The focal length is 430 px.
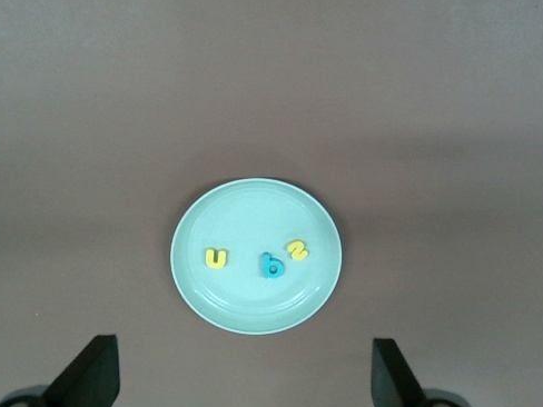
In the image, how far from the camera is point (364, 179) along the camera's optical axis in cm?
49.9

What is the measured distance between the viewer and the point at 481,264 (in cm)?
53.7

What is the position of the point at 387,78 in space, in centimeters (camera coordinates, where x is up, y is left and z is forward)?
(13.7, -12.7, 46.5)

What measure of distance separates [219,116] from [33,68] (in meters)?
0.201

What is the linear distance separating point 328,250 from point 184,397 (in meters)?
0.288

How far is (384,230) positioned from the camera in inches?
20.45

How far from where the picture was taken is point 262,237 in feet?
1.687

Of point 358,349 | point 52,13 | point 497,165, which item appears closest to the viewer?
point 52,13

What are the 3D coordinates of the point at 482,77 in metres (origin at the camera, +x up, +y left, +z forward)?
(0.140, -0.234, 0.467)

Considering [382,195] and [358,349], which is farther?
[358,349]

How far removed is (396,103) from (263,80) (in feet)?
0.493

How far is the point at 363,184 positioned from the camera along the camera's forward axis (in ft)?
1.643

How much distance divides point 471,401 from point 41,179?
63.1 cm

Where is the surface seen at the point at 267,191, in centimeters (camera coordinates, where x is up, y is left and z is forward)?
(1.4, 0.4, 49.4)

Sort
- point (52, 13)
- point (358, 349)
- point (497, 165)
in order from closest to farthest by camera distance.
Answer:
1. point (52, 13)
2. point (497, 165)
3. point (358, 349)

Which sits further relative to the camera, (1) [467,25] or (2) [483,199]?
(2) [483,199]

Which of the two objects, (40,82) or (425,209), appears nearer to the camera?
(40,82)

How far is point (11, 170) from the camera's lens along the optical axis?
1.590 feet

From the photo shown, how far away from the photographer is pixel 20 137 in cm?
47.3

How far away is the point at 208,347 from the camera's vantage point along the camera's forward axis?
0.564 meters

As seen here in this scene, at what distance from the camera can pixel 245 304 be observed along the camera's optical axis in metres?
0.540

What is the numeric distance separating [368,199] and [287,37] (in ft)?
0.674

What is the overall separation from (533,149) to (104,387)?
0.519 metres
